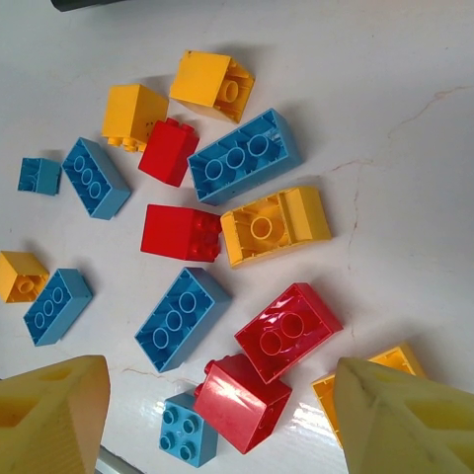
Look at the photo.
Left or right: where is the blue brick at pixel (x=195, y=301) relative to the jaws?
left
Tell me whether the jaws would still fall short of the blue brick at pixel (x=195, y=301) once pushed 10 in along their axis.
No
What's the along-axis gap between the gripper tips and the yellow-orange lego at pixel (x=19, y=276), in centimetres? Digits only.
21.8
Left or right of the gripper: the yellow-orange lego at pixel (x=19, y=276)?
left
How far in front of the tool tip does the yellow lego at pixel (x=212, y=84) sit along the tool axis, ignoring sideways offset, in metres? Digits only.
0.181
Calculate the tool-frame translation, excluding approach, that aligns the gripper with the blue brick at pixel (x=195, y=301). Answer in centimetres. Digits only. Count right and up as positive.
[-1.6, -6.9]
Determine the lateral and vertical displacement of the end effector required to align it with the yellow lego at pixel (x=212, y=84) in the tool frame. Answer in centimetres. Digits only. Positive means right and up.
[-0.5, 5.0]
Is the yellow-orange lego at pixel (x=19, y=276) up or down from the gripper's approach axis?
down
